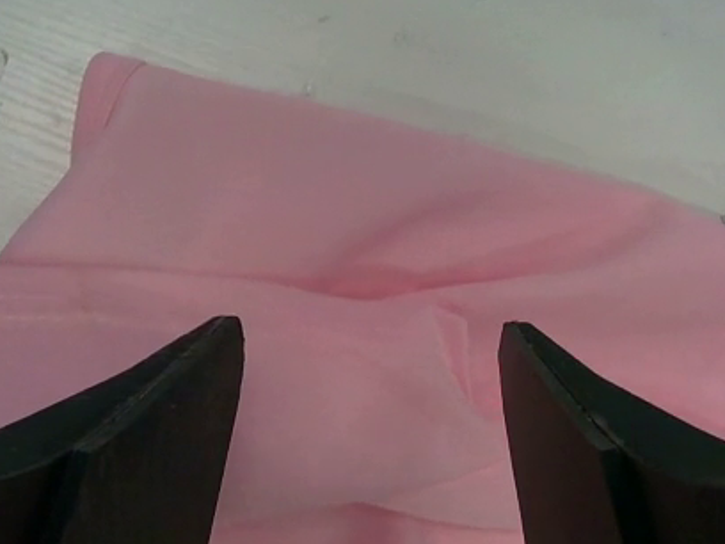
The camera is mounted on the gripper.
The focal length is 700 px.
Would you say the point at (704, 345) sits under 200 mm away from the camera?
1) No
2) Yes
1
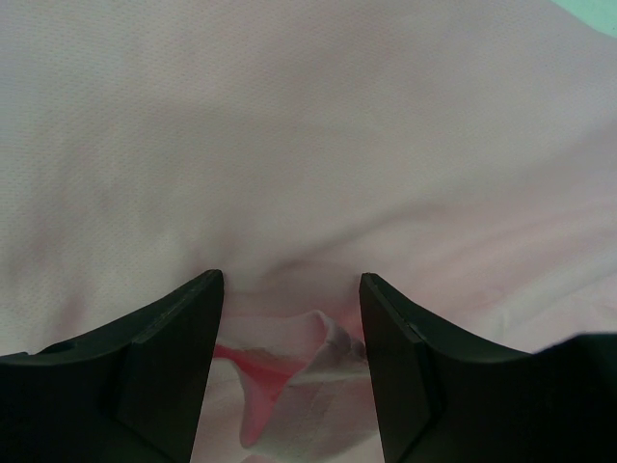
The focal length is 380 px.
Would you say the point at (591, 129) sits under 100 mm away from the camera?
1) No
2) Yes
1
